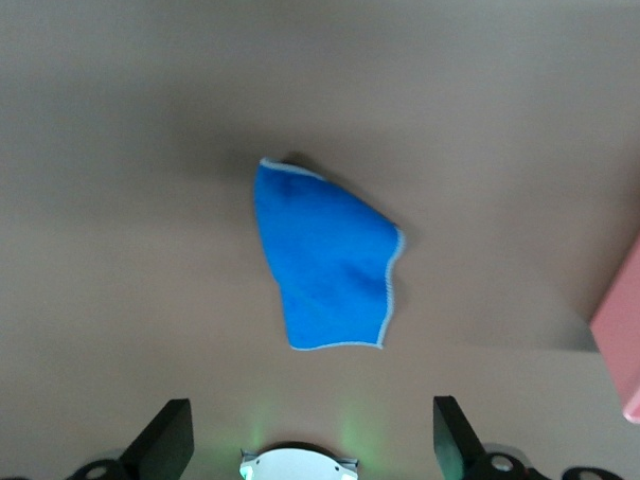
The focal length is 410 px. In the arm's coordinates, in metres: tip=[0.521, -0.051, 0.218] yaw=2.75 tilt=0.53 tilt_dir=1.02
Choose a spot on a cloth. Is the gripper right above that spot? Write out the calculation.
Cloth: at (329, 259)
Spot straight below the gripper: (350, 165)
Gap right in the picture ~ -0.018 m
Gap up in the picture ~ -0.087 m
Picture right, in the arm's axes = (cos(yaw), sin(yaw)) = (cos(2.75), sin(2.75)) = (-0.924, 0.382)
Picture up, in the arm's axes = (-sin(yaw), cos(yaw)) = (-0.382, -0.924)
Move = gap right * picture right + gap up * picture up = -0.018 * (-0.924, 0.382) + (-0.087) * (-0.382, -0.924) = (0.050, 0.074) m
Goal = tip + move = (0.521, -0.051) + (0.050, 0.074) = (0.571, 0.023) m
Length of the move = sqrt(0.050**2 + 0.074**2) = 0.089 m
Lined up (within 0.02 m)? 0.089 >= 0.02, so no
